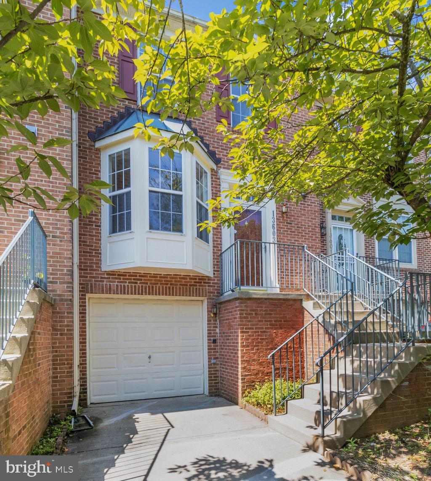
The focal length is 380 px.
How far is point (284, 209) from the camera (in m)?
9.49
